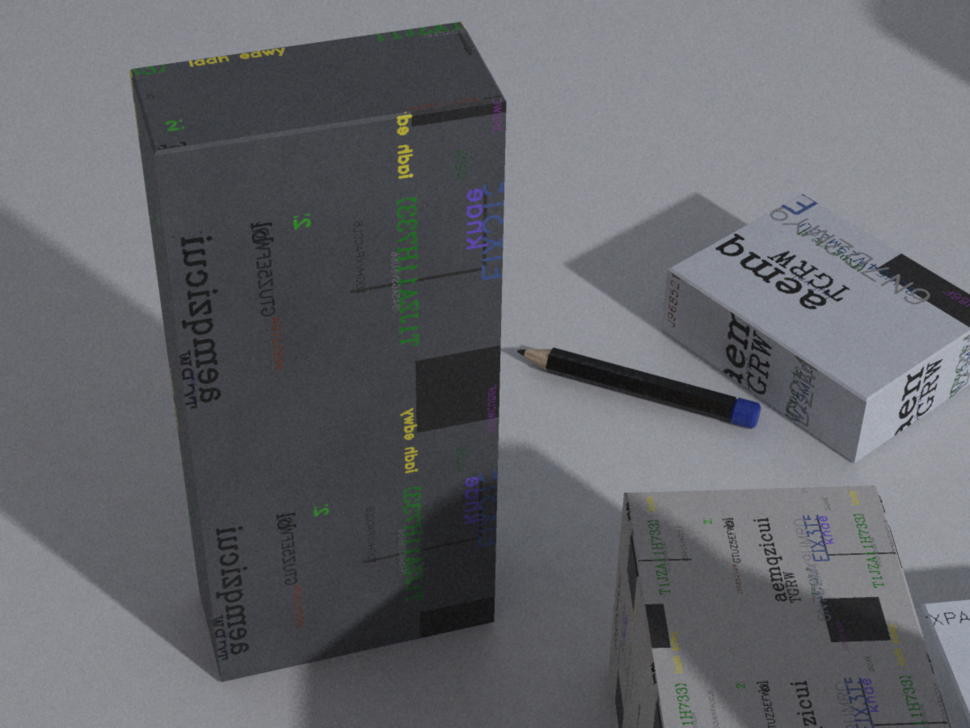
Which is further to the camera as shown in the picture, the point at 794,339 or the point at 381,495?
the point at 794,339

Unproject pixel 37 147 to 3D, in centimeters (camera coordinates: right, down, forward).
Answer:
(-17.9, -8.6, 73.3)

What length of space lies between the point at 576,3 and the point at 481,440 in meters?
0.377

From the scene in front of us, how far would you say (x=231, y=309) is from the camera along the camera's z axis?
443 mm

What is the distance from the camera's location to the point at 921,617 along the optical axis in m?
0.520

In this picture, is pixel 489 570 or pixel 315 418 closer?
pixel 315 418

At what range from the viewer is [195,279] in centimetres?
43.4

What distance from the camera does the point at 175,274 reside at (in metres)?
0.432

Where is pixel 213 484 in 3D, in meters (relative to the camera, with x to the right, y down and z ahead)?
(-0.071, 0.031, 0.478)

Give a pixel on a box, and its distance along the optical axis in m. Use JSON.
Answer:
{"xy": [332, 335], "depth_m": 0.458}

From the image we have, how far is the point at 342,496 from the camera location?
19.49 inches

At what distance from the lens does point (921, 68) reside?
0.786 m

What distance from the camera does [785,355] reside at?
0.605 meters

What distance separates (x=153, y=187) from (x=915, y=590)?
270 millimetres

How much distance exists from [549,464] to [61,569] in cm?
15.8

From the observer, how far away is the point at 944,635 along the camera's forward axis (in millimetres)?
510

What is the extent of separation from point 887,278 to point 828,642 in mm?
213
